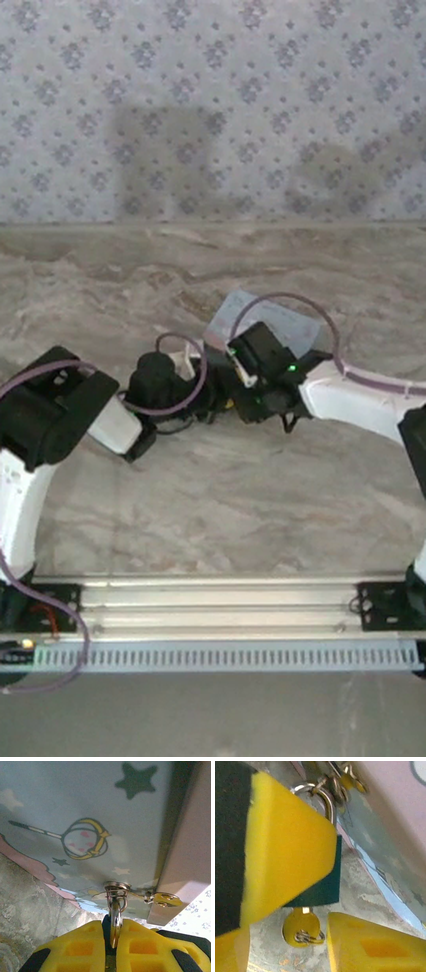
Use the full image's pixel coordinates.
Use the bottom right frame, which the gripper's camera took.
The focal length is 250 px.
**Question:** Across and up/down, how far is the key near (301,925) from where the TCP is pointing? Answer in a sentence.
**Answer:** To center the key near (301,925) on the tool axis, the gripper moves 0.4 centimetres right and 0.4 centimetres up.

